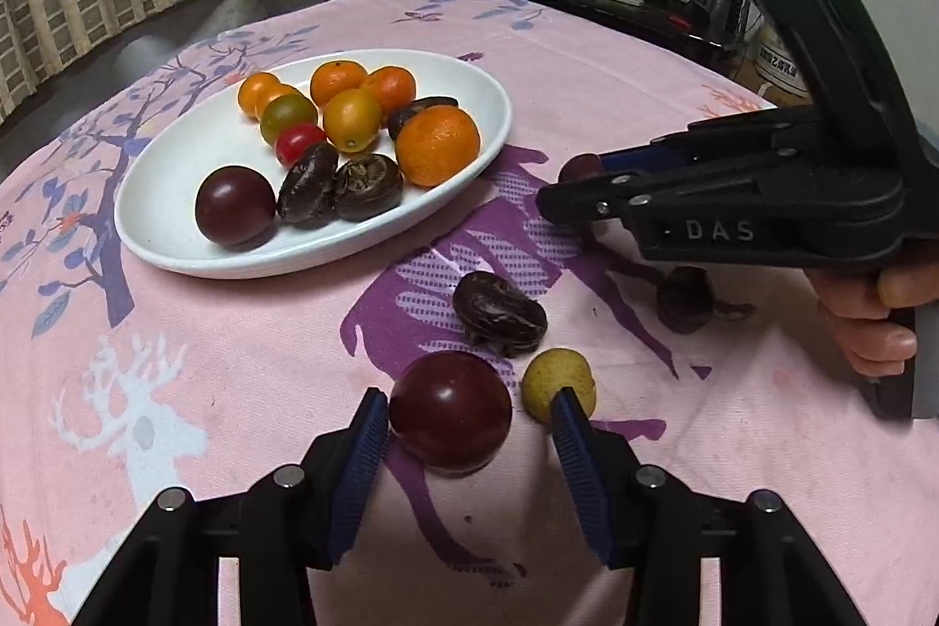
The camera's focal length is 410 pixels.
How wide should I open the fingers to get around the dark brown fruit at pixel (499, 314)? 2.5 centimeters
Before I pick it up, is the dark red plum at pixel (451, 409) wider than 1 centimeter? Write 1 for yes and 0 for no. 1
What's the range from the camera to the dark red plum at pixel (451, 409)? 11.0 centimeters
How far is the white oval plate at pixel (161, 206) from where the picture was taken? 20.3 centimeters
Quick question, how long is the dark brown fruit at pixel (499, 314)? 3.6 centimeters
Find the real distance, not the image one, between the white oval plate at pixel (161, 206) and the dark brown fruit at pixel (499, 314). 22.4 centimeters
